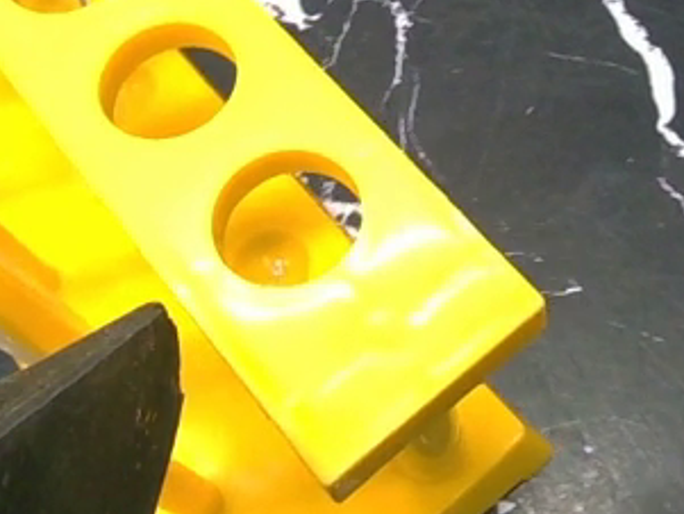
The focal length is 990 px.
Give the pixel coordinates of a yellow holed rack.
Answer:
[189,78]

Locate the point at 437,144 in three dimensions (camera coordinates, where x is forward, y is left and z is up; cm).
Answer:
(25.1, -2.5, 2.9)

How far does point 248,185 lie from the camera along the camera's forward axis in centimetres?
14.7

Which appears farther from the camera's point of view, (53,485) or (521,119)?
(521,119)

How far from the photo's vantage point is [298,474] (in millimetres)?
205

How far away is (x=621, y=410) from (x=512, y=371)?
0.026m

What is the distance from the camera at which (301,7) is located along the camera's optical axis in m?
0.274

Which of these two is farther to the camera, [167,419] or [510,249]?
[510,249]

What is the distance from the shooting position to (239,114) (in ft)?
0.489

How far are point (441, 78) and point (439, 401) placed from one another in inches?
5.74

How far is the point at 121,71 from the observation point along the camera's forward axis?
0.161m

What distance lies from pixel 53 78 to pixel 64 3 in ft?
0.111

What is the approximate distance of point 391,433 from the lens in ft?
0.414

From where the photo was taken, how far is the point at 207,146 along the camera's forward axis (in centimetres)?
14.7

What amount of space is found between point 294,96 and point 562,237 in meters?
0.108

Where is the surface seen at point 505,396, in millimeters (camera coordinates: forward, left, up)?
(222, -38, -32)

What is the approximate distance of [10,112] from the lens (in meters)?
0.247

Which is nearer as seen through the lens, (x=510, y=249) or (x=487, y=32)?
(x=510, y=249)
